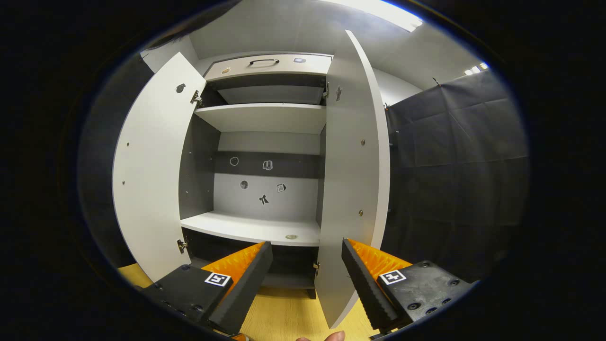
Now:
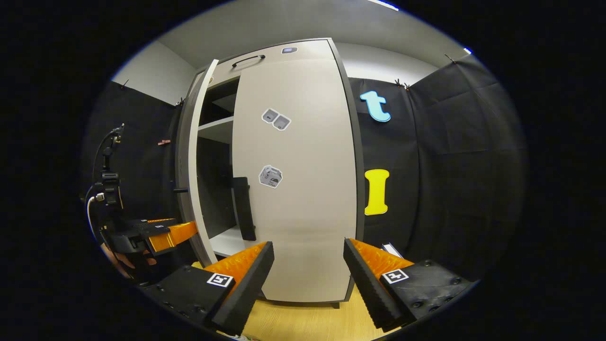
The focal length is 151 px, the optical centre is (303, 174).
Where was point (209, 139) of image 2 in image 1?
[205, 121]
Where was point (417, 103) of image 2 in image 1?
[393, 121]
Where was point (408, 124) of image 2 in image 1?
hidden
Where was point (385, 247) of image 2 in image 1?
hidden
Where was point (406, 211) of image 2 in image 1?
hidden
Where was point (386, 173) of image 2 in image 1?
hidden
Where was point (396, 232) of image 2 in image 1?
hidden
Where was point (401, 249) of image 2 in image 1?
hidden
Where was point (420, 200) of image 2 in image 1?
hidden
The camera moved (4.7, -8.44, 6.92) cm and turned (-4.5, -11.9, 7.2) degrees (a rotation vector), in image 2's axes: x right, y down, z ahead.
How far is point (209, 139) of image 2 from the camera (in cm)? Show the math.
Same point in image 1: (205, 121)
Lens distortion: too large to triangulate
Depth ≈ 50.5 cm
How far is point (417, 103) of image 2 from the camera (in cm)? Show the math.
Same point in image 1: (393, 121)
Lens distortion: too large to triangulate
Depth ≈ 71.3 cm
